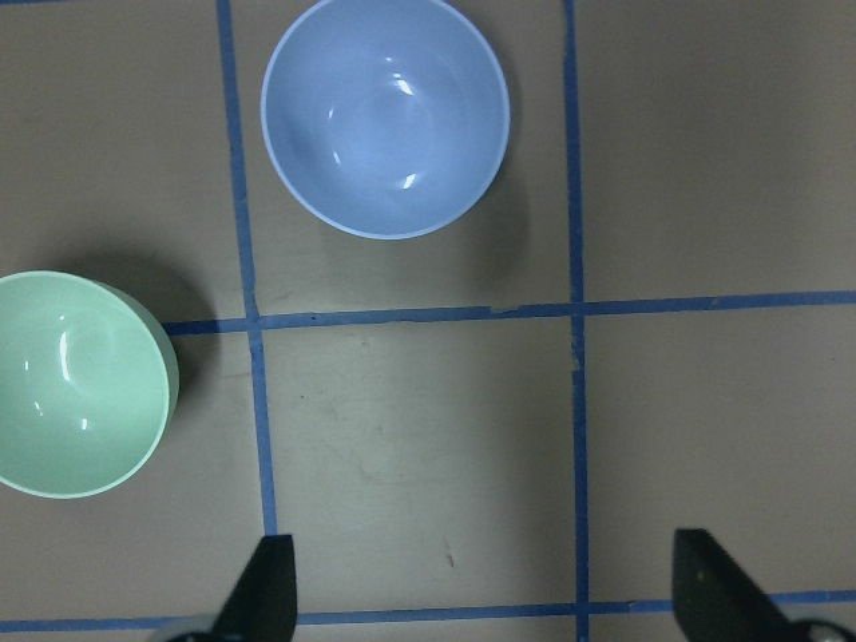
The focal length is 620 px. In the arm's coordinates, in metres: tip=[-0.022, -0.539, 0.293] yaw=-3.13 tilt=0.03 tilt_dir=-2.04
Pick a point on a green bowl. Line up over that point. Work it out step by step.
Green bowl: at (87, 360)
Where the gripper would land: (445, 364)
Offset right in the picture ≈ -0.266 m
Offset up in the picture ≈ 0.009 m
Picture right, in the arm's axes = (cos(yaw), sin(yaw)) = (cos(-3.13), sin(-3.13)) = (-1.000, -0.012)
Picture up, in the arm's axes = (-sin(yaw), cos(yaw)) = (0.012, -1.000)
Move = offset right × picture right + offset up × picture up = -0.266 × (-1.000, -0.012) + 0.009 × (0.012, -1.000) = (0.266, -0.006) m
Target = tip + move = (-0.022, -0.539) + (0.266, -0.006) = (0.244, -0.545) m
Distance to move = √(0.266² + (-0.006)²) = 0.266 m
Lined up to begin with (within 0.02 m)? 0.266 ≥ 0.02, so no
